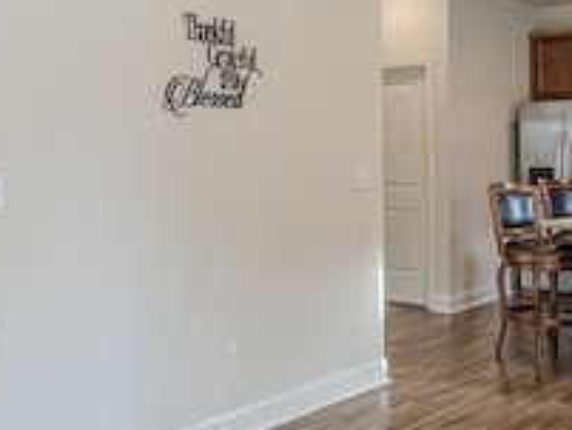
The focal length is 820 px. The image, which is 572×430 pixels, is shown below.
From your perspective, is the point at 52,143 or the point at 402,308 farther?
the point at 402,308

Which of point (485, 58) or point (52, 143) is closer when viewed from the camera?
point (52, 143)

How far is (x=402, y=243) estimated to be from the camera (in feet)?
23.8

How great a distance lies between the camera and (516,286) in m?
6.18

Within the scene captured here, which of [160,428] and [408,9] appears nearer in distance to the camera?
[160,428]

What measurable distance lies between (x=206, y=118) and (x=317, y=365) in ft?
5.03

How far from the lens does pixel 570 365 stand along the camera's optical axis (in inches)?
208

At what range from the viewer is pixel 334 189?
4.55 metres

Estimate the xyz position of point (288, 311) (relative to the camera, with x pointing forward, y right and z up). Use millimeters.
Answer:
(4283, 4, -492)

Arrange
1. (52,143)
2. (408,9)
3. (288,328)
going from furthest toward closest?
1. (408,9)
2. (288,328)
3. (52,143)

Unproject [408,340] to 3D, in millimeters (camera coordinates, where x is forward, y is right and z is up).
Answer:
(6009, 858, -884)

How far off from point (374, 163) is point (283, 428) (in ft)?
5.28

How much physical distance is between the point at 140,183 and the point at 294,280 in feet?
3.83

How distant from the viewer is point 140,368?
11.5ft

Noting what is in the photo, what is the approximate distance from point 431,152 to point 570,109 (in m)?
1.39

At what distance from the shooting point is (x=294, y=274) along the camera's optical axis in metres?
4.30

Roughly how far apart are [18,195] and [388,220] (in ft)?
15.4

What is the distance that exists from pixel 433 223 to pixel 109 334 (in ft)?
13.7

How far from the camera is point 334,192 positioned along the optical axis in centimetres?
455

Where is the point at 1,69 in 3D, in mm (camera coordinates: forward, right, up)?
(2903, -1040, 530)

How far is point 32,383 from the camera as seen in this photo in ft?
10.1

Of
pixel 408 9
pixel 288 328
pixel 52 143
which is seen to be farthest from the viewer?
pixel 408 9

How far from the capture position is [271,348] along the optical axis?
13.7ft
